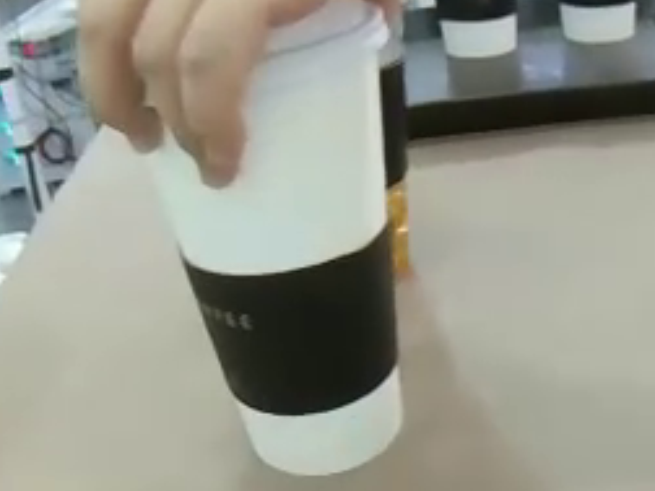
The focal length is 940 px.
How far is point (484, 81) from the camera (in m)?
0.71
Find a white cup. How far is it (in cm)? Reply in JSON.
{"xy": [287, 255], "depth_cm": 29.3}
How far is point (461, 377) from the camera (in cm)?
39.4
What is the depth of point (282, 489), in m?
0.34
